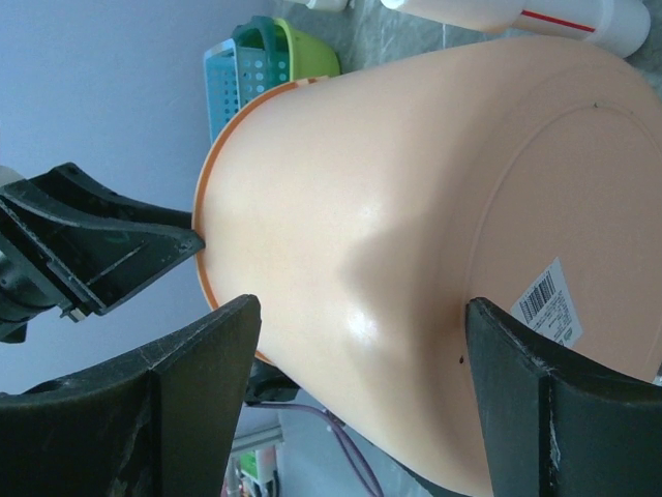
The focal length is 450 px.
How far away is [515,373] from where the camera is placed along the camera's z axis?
0.289 feet

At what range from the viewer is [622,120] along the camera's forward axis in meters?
0.170

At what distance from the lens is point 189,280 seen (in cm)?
86.6

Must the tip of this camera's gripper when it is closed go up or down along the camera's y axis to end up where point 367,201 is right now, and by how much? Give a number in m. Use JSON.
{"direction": "up", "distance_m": 0.035}

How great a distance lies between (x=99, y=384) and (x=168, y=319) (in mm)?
830

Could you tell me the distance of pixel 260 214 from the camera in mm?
240

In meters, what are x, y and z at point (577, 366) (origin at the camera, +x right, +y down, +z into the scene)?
(0.047, 0.022, 0.080)

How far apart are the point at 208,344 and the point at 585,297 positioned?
0.513 ft

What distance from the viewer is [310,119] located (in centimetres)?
22.3

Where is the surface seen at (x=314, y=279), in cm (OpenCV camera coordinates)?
(-0.6, 1.2, 18.6)

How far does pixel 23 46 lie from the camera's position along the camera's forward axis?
2.378 ft

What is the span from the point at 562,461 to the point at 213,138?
771 millimetres

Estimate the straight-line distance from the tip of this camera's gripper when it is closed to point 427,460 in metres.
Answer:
0.064

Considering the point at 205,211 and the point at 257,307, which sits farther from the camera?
the point at 205,211

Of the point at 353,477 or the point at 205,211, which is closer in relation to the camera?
the point at 205,211

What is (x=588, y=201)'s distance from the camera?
0.560ft

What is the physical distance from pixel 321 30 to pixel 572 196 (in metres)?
0.568

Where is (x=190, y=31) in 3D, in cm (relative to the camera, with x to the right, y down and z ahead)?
(-24.5, -38.2, 81.5)

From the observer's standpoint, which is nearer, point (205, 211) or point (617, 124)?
point (617, 124)

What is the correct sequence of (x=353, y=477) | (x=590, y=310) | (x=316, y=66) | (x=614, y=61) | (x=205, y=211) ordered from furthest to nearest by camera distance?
(x=353, y=477)
(x=316, y=66)
(x=205, y=211)
(x=590, y=310)
(x=614, y=61)

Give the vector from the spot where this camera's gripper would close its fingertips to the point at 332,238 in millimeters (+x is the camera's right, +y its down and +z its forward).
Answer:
(-10, -22, 25)

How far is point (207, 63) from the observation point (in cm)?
72.5

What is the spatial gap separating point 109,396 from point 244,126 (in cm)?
25.5

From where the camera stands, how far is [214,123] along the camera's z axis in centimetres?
76.5

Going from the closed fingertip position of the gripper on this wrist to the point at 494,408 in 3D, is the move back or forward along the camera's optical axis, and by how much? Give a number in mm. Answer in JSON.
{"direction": "back", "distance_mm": 44}

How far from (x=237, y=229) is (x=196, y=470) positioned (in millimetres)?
177

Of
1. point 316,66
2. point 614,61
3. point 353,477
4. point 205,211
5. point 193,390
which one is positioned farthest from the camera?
point 353,477
